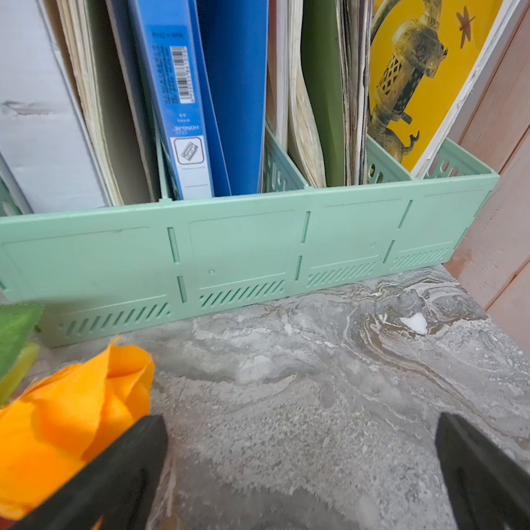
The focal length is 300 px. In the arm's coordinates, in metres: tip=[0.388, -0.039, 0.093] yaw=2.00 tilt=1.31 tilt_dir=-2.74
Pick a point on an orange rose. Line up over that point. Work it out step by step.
Orange rose: at (39, 440)
Where the gripper would land: (286, 501)
Offset right in the image ≈ -0.091 m
Offset up in the image ≈ 0.000 m
Image right, in the arm's axes = (cos(yaw), sin(yaw)) = (cos(2.00), sin(2.00)) = (-0.416, 0.909)
Image up, in the arm's axes = (-sin(yaw), cos(yaw)) = (-0.909, -0.416)
Move = offset right * image right + offset up * image up = -0.091 * (-0.416, 0.909) + 0.000 * (-0.909, -0.416) = (0.038, -0.083) m
Goal = tip + move = (0.388, -0.039) + (0.038, -0.083) = (0.426, -0.122) m
Distance to move = sqrt(0.038^2 + (-0.083)^2) = 0.091 m
Already lined up (within 0.02 m)? 0.091 >= 0.02, so no
